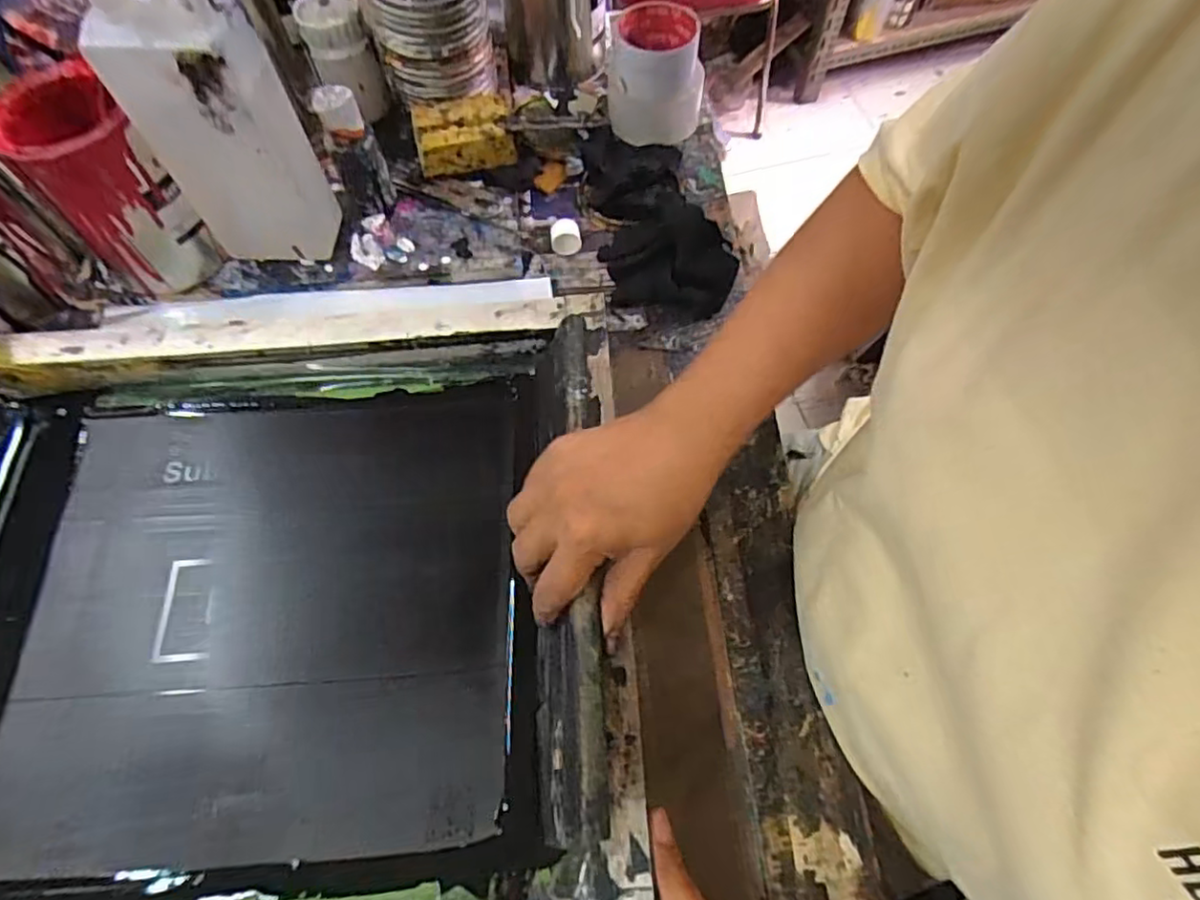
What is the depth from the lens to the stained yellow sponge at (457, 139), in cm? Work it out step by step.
Edge pixels: (412, 130), (510, 114)
True span across the line of sight ≈ 9.7 cm
Apparent span = √((510 - 412)² + (130 - 114)²) = 99 px
Focal length ≈ 640 px
Depth = focal length × true span / apparent span = 640 × 9.7 / 99 = 62.7 cm
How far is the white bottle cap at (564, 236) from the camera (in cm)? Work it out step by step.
Edge pixels: (566, 217), (566, 256)
True span across the line of sight ≈ 3.6 cm
Apparent span = 256 - 217 = 39 px
Depth = focal length × true span / apparent span = 640 × 3.6 / 39 = 59.1 cm
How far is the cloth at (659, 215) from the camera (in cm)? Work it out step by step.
Edge pixels: (609, 125), (667, 316)
True span across the line of sight ≈ 18.7 cm
Apparent span = √((667 - 609)² + (316 - 125)²) = 200 px
Depth = focal length × true span / apparent span = 640 × 18.7 / 200 = 59.8 cm
